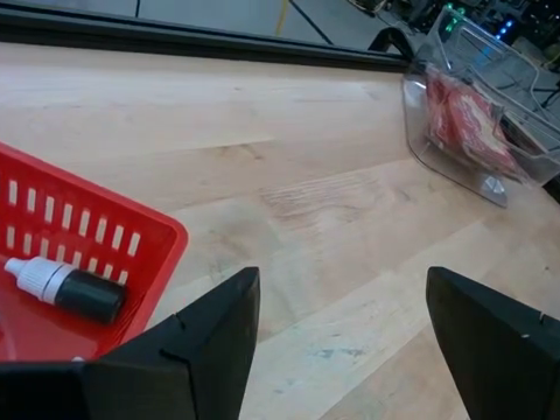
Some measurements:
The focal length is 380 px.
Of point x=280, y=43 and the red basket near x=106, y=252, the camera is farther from point x=280, y=43.
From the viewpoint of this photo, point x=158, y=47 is three hundred twenty-seven millimetres away.
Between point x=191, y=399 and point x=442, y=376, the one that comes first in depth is point x=191, y=399.
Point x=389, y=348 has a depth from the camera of two hundred thirty-three millimetres.
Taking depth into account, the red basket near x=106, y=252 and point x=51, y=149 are ninety-seven millimetres apart.
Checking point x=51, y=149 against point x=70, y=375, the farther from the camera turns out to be point x=51, y=149.
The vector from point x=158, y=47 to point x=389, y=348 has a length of two hundred ninety-seven millimetres.
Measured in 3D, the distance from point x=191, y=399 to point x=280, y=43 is four hundred nine millimetres.
